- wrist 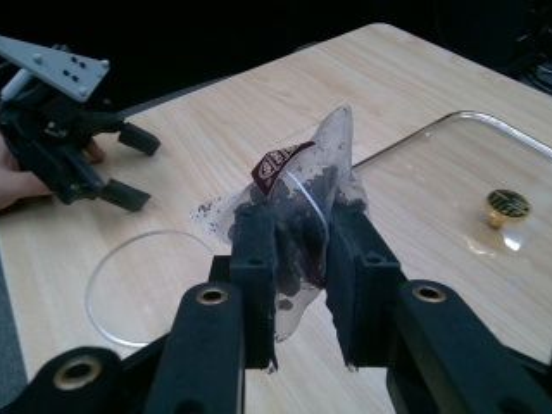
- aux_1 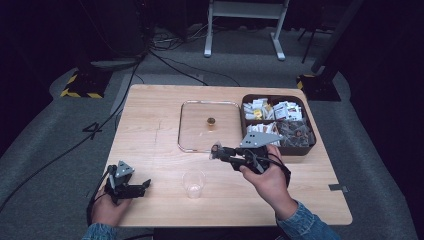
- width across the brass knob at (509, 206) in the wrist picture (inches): 1.3
